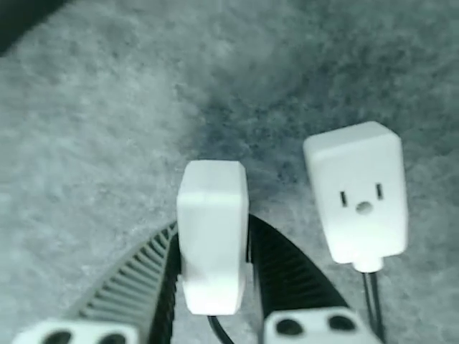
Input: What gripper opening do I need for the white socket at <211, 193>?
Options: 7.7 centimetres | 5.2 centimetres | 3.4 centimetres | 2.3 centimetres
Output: 2.3 centimetres
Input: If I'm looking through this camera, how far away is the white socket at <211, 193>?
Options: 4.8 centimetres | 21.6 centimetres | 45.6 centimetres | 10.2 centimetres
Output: 10.2 centimetres
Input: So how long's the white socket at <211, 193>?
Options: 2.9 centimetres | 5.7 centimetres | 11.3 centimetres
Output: 5.7 centimetres
